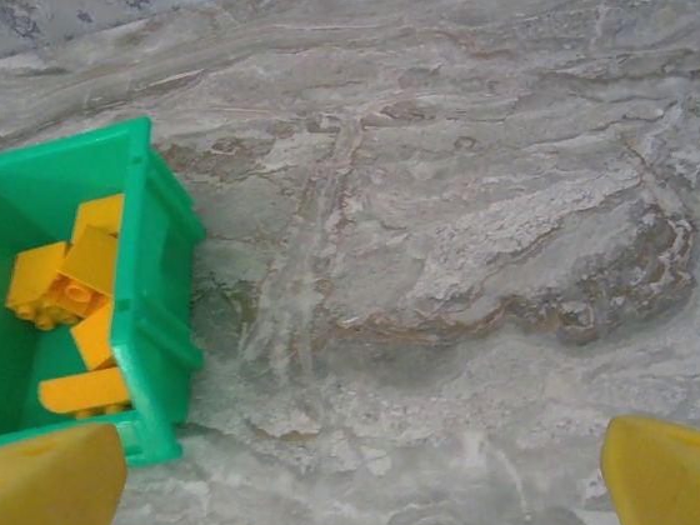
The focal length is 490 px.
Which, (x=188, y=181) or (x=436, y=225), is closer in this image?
(x=436, y=225)

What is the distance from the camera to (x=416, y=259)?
0.945 feet

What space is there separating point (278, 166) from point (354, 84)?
0.09 metres

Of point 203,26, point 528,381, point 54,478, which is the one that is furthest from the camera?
point 203,26

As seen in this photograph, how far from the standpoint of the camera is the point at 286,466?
0.24m

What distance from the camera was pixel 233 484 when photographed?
244 millimetres

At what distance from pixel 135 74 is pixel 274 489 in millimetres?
380

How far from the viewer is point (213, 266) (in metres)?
0.31

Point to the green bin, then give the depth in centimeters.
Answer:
(156, 284), 25.3 centimeters

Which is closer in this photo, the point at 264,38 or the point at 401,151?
the point at 401,151

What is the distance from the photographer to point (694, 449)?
7.4cm

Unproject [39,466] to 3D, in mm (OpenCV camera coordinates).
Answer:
(-47, 31, 74)

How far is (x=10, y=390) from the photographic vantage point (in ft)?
0.91

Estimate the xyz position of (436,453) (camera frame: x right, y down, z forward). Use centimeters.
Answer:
(4.2, 9.1, 23.3)

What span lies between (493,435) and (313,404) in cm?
9.1

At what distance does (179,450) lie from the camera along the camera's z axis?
229 millimetres

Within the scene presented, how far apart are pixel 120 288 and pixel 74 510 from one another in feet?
0.51

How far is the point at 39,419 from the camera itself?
0.913 feet
